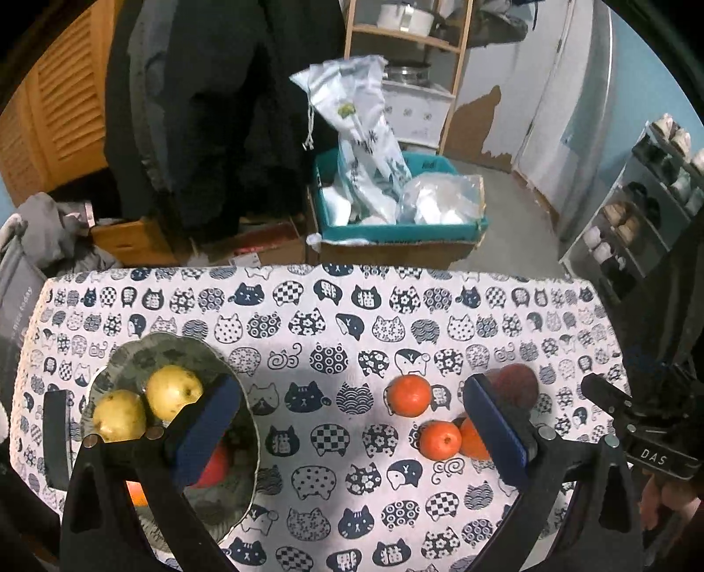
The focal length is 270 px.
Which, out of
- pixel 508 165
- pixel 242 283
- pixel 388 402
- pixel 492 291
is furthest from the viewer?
pixel 508 165

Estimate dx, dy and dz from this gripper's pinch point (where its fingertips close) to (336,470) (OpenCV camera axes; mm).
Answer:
(-13, 130, 89)

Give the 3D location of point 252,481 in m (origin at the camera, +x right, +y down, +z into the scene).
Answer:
(-0.083, 0.157, 0.181)

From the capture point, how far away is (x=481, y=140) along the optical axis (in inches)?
52.96

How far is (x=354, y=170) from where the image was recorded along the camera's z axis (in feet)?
1.569

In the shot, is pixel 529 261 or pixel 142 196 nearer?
pixel 142 196

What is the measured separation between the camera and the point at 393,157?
0.548 metres

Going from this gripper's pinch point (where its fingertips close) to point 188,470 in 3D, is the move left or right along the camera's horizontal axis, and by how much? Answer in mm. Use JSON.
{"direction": "left", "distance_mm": 51}

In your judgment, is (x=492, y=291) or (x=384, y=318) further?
(x=492, y=291)

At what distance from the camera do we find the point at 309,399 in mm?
255

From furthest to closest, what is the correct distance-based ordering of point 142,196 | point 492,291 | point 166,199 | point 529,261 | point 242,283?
point 529,261, point 166,199, point 142,196, point 492,291, point 242,283

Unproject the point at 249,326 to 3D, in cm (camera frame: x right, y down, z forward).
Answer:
(-11.7, 3.4, 29.9)

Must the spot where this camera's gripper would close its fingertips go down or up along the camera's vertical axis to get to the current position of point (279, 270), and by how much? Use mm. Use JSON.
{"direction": "up", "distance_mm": 70}

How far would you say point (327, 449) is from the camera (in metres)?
0.232

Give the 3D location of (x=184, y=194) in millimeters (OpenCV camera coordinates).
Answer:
(-315, -195, 418)

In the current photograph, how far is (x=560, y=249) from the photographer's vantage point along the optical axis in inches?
43.91

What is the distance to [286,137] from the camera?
17.69 inches

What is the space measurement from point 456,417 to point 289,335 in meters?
0.218

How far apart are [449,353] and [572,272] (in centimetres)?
119.2

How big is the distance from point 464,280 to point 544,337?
0.573 ft

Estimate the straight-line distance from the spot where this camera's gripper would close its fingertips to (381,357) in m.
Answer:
0.181

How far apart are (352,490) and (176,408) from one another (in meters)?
0.186

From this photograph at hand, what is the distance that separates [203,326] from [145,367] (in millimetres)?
105

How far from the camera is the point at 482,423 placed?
89mm

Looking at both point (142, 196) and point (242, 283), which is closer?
point (242, 283)

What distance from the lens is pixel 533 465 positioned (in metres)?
0.055

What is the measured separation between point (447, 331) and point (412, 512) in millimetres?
229
